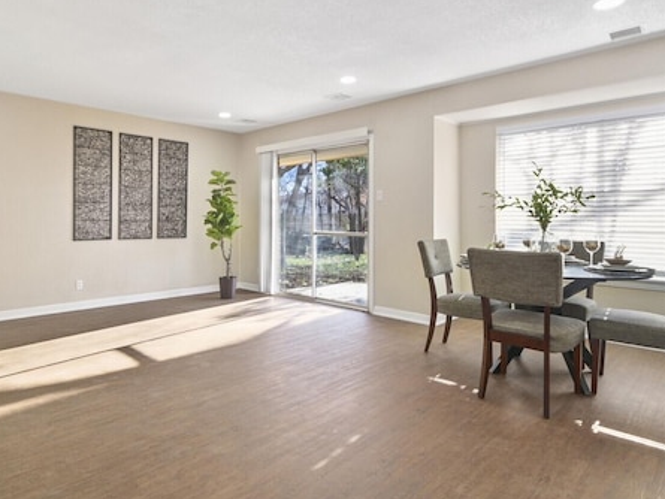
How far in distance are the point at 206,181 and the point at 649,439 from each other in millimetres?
5949

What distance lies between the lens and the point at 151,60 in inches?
148

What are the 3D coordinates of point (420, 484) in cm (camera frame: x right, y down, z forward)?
(38, 104, 208)

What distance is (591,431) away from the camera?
106 inches

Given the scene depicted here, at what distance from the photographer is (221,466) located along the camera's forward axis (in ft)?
7.00

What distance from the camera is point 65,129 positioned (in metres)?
5.17

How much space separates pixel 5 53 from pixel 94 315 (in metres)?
2.95

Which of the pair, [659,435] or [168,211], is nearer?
[659,435]

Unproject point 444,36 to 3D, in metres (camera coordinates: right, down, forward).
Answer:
(0.85, -1.64, 3.45)

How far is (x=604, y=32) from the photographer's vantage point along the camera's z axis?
3.44 meters

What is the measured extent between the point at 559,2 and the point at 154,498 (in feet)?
11.8

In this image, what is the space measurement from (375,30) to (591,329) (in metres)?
2.55

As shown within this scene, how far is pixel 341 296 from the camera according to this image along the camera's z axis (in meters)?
6.18

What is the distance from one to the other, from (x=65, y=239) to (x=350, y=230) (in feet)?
11.9

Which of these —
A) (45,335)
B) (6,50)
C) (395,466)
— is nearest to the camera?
(395,466)

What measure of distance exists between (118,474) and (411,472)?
1349 millimetres

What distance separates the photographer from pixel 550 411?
2.92 m

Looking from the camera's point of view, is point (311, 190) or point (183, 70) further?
point (311, 190)

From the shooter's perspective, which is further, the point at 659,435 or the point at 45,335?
the point at 45,335

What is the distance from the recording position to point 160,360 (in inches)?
142

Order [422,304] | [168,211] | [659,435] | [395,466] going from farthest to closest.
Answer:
[168,211] → [422,304] → [659,435] → [395,466]

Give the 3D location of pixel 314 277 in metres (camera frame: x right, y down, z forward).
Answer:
(-0.28, 0.39, 6.51)

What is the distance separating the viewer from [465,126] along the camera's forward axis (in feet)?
17.7
